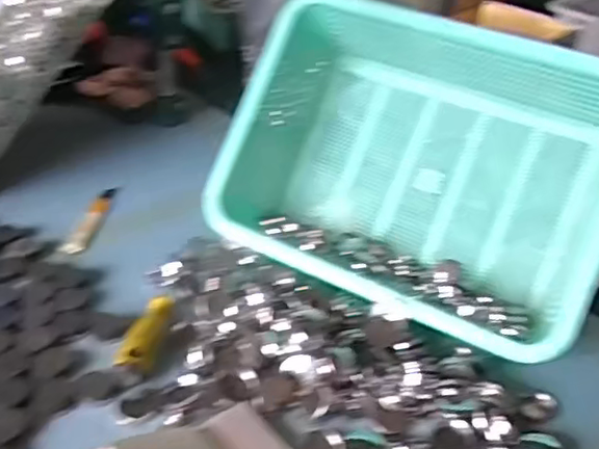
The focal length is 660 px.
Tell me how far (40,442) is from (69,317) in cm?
14.0

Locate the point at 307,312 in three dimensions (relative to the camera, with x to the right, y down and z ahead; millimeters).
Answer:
(8, 84, 633)

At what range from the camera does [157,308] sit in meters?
0.67

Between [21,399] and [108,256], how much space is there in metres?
0.22

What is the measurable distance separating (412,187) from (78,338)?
1.325 ft

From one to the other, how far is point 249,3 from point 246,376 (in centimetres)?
66.1

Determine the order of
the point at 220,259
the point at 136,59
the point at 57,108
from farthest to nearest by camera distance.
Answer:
the point at 136,59
the point at 57,108
the point at 220,259

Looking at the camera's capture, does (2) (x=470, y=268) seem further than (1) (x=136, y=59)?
No

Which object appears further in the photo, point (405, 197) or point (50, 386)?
point (405, 197)

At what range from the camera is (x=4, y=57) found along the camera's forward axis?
29.68 inches

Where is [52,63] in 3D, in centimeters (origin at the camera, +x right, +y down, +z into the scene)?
(-29.5, -19.2, 78.8)

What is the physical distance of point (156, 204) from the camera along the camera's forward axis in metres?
0.86

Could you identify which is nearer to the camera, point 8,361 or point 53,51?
point 8,361

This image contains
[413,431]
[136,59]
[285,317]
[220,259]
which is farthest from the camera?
[136,59]

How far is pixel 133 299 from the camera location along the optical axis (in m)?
0.70

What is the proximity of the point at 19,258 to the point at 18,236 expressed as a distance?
4.5 cm

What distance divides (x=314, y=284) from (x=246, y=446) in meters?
0.21

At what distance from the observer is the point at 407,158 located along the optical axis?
0.79 metres

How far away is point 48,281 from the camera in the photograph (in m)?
0.70

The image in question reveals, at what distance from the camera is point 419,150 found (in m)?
0.78

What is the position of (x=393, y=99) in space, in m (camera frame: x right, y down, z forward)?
(0.116, -0.155, 0.806)

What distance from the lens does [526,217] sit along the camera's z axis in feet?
2.41

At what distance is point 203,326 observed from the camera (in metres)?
0.66
